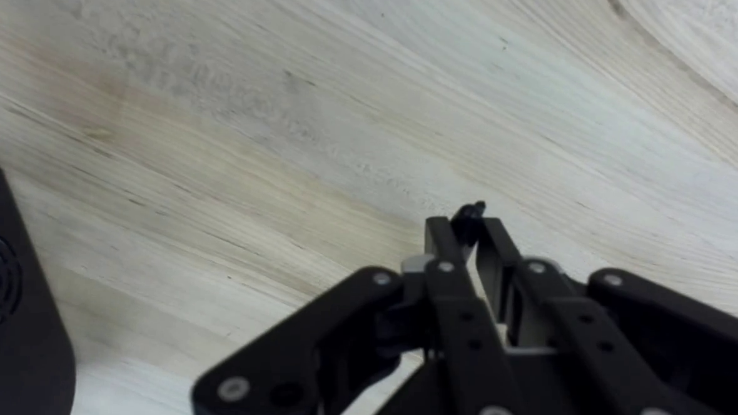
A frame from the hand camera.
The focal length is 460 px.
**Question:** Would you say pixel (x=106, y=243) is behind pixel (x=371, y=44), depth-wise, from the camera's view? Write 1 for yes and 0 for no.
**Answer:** 1

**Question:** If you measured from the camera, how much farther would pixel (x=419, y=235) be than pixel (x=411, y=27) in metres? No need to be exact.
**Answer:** 0.05m.

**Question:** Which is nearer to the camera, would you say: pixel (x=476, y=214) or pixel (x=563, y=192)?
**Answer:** Pixel (x=476, y=214).

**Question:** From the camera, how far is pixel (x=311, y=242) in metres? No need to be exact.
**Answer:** 0.28m.

